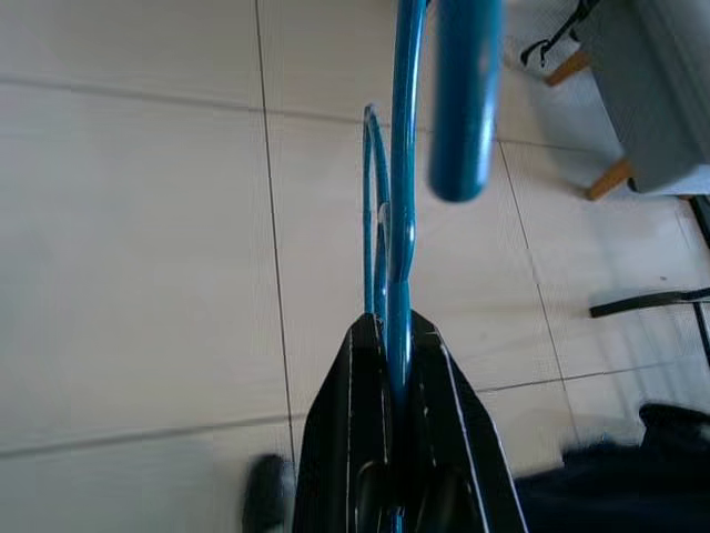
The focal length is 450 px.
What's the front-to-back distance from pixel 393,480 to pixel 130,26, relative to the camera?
781 millimetres
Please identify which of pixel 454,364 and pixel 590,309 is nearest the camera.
Pixel 454,364
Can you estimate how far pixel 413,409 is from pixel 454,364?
12 millimetres
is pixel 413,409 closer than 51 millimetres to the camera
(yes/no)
No
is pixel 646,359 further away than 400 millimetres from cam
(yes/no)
Yes
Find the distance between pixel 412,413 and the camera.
74 millimetres
